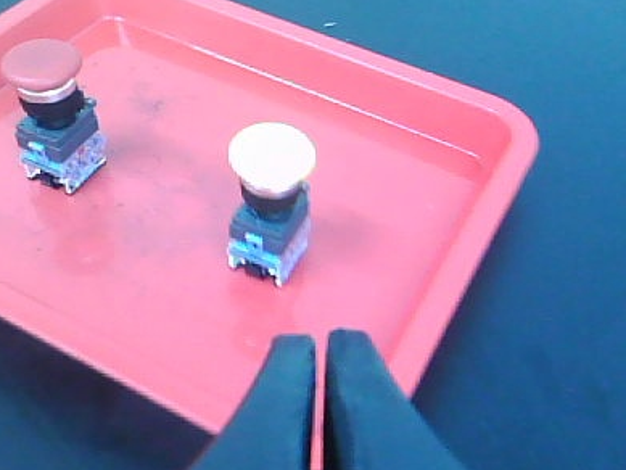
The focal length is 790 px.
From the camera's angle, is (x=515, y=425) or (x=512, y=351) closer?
(x=515, y=425)

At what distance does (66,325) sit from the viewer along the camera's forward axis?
34.8 cm

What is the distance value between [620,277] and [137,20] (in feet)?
1.151

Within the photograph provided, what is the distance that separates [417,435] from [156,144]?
0.399m

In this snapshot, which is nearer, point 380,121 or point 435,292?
point 435,292

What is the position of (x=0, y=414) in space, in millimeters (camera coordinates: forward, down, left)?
(353, 78, 135)

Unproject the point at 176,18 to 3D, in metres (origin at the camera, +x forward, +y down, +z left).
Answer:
(0.529, -0.145, 0.092)

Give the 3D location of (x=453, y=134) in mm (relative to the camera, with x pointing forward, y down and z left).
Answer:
(478, -61, -85)

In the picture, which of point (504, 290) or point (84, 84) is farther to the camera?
point (84, 84)

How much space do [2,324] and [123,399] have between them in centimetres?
7.4

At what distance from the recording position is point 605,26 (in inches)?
22.93

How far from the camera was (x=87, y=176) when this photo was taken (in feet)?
1.446

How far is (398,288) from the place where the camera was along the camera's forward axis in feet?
1.334

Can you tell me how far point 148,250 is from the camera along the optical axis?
0.413m

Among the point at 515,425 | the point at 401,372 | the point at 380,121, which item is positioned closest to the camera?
the point at 401,372

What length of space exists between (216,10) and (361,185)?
160 mm

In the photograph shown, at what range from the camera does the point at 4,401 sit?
35.7 cm

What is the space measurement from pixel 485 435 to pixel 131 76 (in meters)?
0.310

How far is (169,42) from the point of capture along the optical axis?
535 mm

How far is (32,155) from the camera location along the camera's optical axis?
424 mm

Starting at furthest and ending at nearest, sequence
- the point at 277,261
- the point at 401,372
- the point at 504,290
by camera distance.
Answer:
the point at 504,290 → the point at 277,261 → the point at 401,372

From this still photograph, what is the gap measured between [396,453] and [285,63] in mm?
444

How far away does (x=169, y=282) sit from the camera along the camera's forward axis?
0.400m
